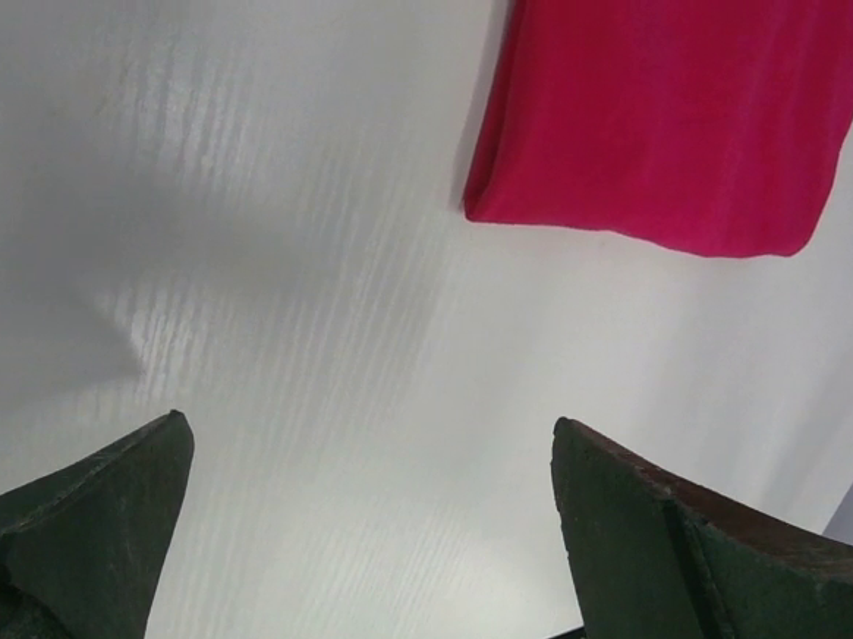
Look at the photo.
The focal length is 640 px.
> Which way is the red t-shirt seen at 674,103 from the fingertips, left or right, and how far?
11cm right
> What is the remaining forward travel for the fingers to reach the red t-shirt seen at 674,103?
13cm
